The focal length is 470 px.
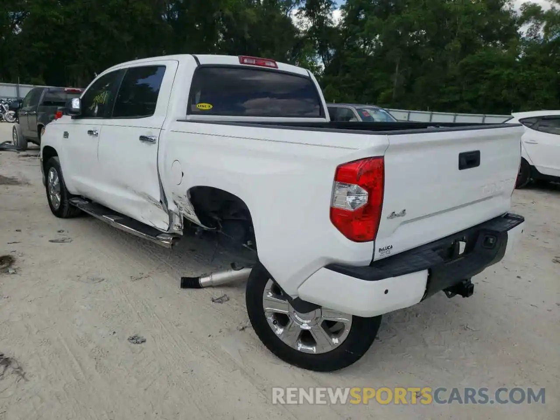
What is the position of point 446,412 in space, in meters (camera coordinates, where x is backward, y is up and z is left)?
(-2.66, -1.14, -0.94)

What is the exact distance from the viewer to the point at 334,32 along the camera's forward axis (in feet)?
180

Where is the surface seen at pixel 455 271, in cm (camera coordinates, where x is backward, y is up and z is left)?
(-283, -37, -105)

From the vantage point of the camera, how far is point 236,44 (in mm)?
45094

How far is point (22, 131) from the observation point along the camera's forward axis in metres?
12.2

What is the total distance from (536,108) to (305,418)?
36584mm

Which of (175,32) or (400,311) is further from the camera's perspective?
(175,32)

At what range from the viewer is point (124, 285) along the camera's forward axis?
4082 mm

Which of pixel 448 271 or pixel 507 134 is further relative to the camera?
pixel 507 134

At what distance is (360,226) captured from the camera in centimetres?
243

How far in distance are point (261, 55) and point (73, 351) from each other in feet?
150

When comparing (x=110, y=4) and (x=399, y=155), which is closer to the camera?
(x=399, y=155)

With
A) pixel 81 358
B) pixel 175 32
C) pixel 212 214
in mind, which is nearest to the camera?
pixel 81 358

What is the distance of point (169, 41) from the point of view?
4138cm

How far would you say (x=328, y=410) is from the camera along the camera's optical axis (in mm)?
2654

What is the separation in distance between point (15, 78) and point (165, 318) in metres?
42.3

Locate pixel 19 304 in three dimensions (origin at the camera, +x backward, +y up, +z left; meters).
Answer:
(-3.64, -0.73, 2.01)

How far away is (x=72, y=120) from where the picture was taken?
209 inches

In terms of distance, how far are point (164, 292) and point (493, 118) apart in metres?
19.0

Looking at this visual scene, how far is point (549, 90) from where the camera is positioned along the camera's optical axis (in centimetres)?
3359

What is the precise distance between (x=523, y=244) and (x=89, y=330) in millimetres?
4928

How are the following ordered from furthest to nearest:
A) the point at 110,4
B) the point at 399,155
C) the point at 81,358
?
the point at 110,4, the point at 81,358, the point at 399,155

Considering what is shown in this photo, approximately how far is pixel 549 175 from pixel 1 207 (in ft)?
30.1
